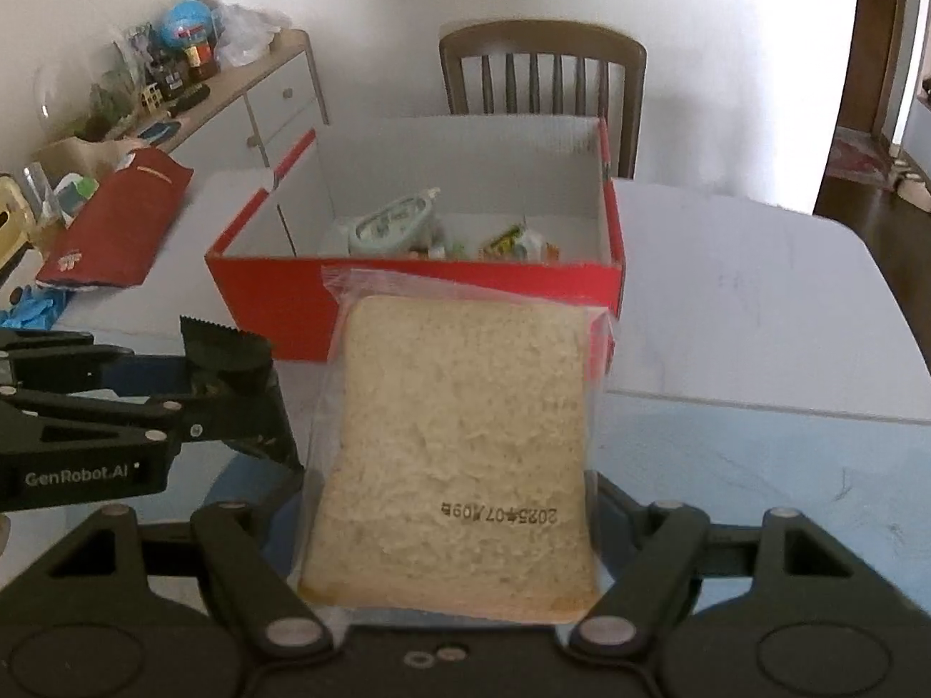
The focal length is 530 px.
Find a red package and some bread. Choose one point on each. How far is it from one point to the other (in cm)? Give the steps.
Red package: at (113, 242), depth ≈ 53.0 cm
Bread: at (454, 497), depth ≈ 11.7 cm
Gap in the image plane ≈ 43.8 cm
Depth gap = 53.0 - 11.7 = 41.3 cm
Straight-line distance = √(gap in the image plane² + depth gap²) = √(43.8² + 41.3²) = 60.2 cm
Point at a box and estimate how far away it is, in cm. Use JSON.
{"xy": [501, 171], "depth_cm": 47.0}
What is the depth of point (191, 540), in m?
0.081
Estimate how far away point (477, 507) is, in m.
0.115
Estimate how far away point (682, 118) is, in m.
1.061
